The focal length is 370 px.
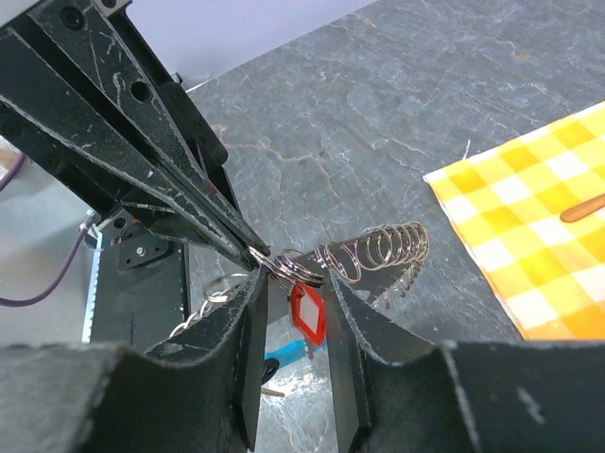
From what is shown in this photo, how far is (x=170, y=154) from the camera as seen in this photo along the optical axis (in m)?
0.144

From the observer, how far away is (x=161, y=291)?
0.404m

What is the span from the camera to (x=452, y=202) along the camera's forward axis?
1.103ft

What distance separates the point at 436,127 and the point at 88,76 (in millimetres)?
354

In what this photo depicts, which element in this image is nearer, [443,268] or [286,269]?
[286,269]

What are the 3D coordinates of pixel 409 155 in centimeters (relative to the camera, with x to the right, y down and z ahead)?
(11.7, -7.7, 39.5)

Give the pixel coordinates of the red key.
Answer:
(308, 313)

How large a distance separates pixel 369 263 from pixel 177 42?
617mm

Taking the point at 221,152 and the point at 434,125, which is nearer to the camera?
the point at 221,152

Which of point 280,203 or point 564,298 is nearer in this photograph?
point 564,298

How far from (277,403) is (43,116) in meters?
0.261

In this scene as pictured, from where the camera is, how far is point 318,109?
1.598ft

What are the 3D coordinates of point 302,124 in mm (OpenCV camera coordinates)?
(3, -135, 482)

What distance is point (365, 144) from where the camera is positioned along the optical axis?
42.4 cm

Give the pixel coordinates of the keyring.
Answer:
(383, 247)

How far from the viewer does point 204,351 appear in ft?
0.239

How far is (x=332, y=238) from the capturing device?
14.60 inches

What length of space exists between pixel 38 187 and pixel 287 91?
454mm

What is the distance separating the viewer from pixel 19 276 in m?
0.504
